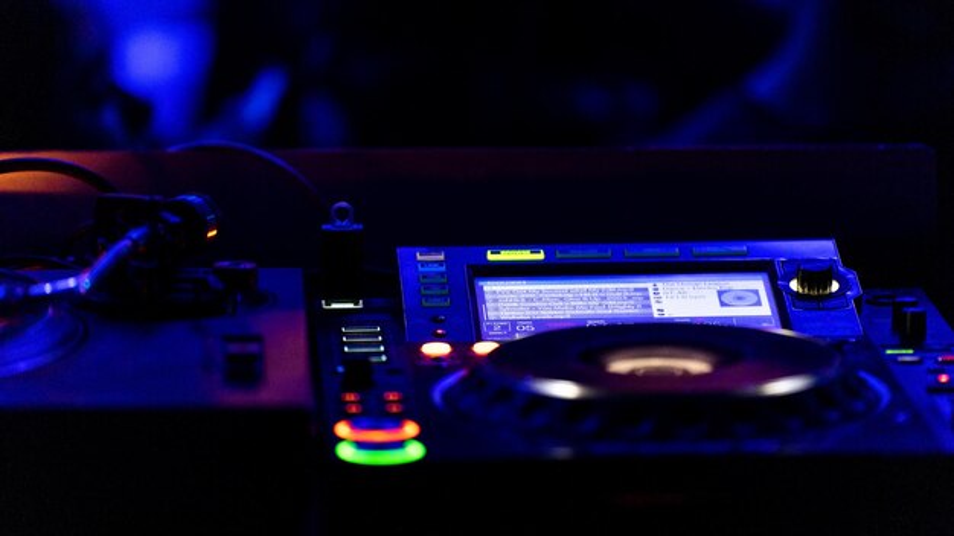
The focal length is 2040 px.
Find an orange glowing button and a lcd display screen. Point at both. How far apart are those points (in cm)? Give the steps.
Orange glowing button: pixel (377, 433), depth ≈ 83.1 cm
Lcd display screen: pixel (621, 300), depth ≈ 97.7 cm
Difference across the image ≈ 12.1 cm
Depth difference = 97.7 − 83.1 = 14.6 cm
Distance = √(difference across the image² + depth difference²) = √(12.1² + 14.6²) = 19.0 cm
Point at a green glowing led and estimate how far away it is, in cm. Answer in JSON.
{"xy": [381, 454], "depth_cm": 81.9}
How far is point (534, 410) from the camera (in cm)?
83.4
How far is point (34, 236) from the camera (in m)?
1.076
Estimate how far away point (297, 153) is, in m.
1.090
